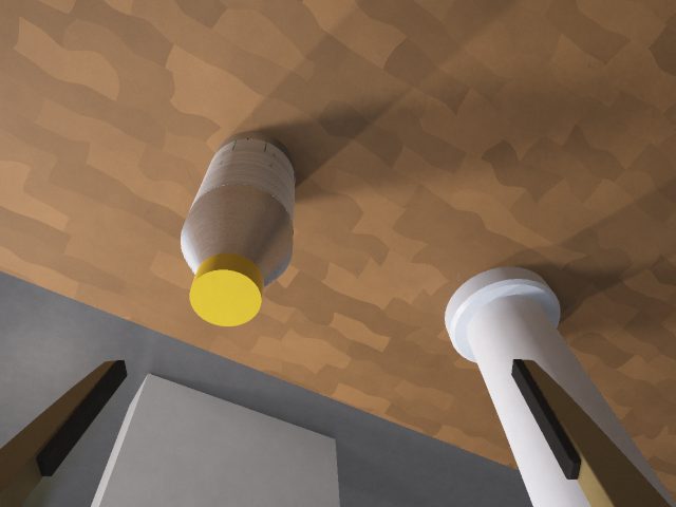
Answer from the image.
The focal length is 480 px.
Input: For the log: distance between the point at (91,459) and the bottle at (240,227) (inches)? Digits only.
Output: 83.0
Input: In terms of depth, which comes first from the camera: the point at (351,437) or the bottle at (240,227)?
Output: bottle at (240,227)
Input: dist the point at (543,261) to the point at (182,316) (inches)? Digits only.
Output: 11.5
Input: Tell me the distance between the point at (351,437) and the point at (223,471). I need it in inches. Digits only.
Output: 22.7
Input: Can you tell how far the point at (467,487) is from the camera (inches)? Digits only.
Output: 85.7
